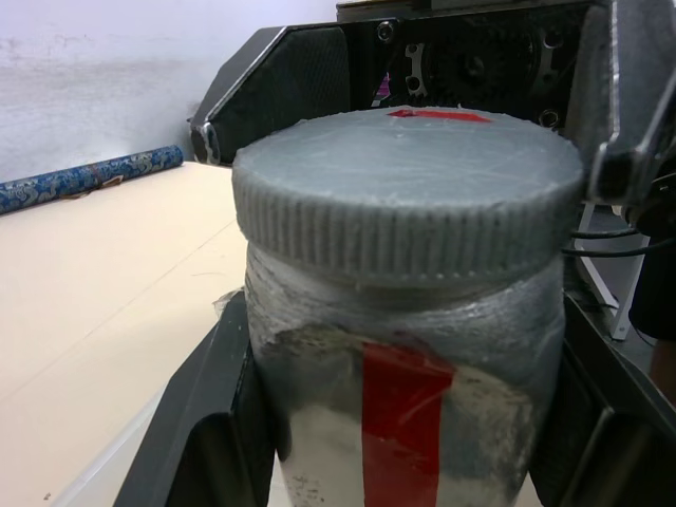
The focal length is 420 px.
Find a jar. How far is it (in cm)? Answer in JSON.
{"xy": [405, 229], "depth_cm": 5.0}
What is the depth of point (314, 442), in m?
0.065
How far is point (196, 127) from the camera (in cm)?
6.3
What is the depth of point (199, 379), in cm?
6.3
